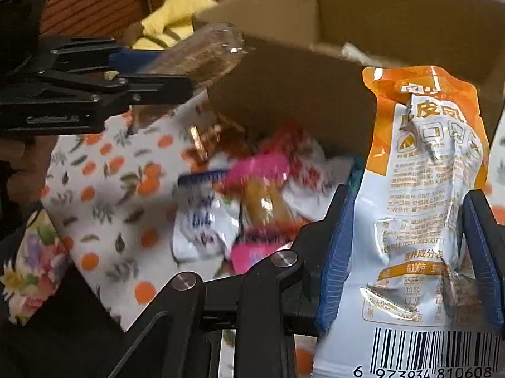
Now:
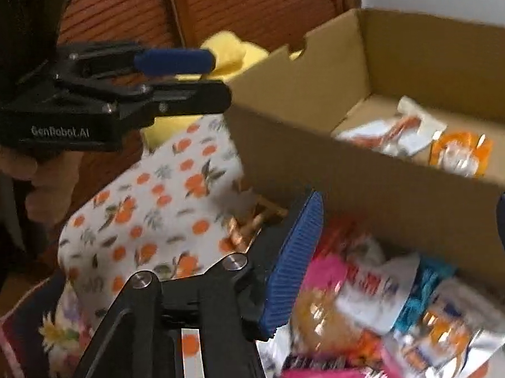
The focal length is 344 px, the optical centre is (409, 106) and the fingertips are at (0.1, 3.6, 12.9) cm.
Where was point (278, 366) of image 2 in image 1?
[228, 245]
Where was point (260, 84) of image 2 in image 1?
[221, 19]
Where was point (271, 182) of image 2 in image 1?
[228, 102]
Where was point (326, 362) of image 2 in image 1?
[270, 240]
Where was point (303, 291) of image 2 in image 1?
[253, 180]
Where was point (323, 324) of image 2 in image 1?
[269, 210]
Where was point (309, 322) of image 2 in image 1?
[256, 205]
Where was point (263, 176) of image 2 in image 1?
[221, 98]
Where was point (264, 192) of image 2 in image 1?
[223, 111]
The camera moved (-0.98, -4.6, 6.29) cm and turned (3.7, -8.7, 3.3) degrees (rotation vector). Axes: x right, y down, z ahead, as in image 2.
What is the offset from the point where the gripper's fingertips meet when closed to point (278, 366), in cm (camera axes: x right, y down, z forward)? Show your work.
Same point in image 1: (228, 245)
Lens distortion: too large to triangulate
Estimated depth ~ 17.3 cm
Right of the camera ~ -9.0 cm
Down from the camera ~ 18.0 cm
Offset = (right, down, depth) - fingertips = (-9.0, 18.0, 17.3) - (0.1, 3.6, 12.9) = (-9.1, 14.4, 4.4) cm
Between the fingers? no
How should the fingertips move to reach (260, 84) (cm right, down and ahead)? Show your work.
Same point in image 1: (221, 19)
Lens distortion: too large to triangulate
Estimated depth ~ 30.7 cm
Right of the camera ~ -14.3 cm
Down from the camera ~ -2.1 cm
Offset = (right, down, depth) - fingertips = (-14.3, -2.1, 30.7) - (0.1, 3.6, 12.9) = (-14.4, -5.7, 17.8) cm
Between the fingers? no
